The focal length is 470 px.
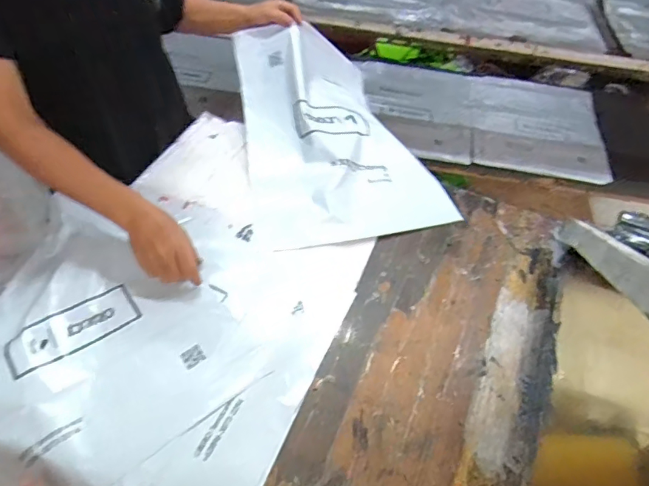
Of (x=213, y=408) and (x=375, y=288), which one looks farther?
(x=375, y=288)

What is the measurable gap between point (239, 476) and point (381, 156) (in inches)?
26.01

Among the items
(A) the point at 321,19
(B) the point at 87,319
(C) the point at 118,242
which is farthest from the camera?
(A) the point at 321,19

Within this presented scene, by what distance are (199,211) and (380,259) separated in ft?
1.14

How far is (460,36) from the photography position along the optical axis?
1.28 m

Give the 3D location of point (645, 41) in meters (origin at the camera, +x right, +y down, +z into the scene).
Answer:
(0.874, -0.548, 1.278)

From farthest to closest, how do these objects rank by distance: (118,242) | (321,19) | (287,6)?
(321,19)
(287,6)
(118,242)

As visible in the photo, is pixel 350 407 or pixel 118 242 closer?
pixel 350 407

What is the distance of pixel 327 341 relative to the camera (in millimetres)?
726

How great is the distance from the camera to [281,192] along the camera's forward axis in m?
0.89

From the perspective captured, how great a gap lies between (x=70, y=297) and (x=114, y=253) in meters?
0.10

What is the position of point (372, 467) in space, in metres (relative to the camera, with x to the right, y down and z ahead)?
(0.062, 0.294, 0.614)

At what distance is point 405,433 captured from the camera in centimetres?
64.6

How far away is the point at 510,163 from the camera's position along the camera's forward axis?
1650mm

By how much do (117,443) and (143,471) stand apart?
0.168ft

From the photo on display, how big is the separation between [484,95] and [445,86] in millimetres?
151

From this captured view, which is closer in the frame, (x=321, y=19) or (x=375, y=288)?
(x=375, y=288)

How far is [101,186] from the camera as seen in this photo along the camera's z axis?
692 millimetres

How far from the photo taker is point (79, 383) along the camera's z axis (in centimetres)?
65.4

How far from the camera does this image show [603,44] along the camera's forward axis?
124.5cm

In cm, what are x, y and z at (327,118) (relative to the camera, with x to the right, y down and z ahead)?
(0.7, -25.2, 94.6)

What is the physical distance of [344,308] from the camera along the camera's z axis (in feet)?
2.50

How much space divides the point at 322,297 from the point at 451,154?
3.263 feet
